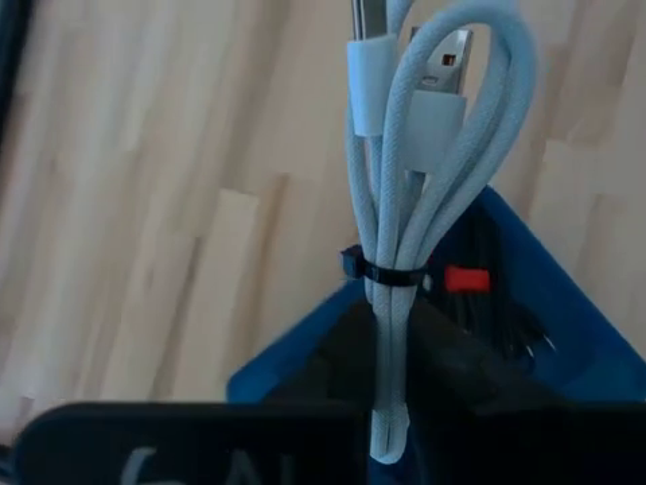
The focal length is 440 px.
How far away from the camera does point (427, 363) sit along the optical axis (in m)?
0.074

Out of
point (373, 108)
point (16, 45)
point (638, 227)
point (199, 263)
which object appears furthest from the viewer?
point (16, 45)

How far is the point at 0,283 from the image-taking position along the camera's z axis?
0.463 metres

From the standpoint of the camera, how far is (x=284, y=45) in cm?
40.3

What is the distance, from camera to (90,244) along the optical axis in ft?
1.447

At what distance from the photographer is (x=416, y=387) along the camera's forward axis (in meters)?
0.081

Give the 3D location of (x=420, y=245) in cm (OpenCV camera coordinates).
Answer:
(2.0, 0.1, 8.9)

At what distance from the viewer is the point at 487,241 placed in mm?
327

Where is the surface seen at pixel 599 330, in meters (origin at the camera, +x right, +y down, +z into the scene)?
(0.194, 0.062, 0.292)

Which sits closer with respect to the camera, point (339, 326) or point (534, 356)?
point (339, 326)

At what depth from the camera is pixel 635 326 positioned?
33.0 centimetres

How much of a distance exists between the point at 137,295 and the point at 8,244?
0.509 feet

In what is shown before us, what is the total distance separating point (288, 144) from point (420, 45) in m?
0.329

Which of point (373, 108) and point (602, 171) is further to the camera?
point (602, 171)

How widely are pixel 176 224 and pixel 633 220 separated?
397 millimetres

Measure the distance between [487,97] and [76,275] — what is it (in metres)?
0.459

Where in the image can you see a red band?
(460, 280)

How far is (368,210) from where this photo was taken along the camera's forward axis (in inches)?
3.56

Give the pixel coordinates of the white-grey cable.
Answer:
(390, 229)
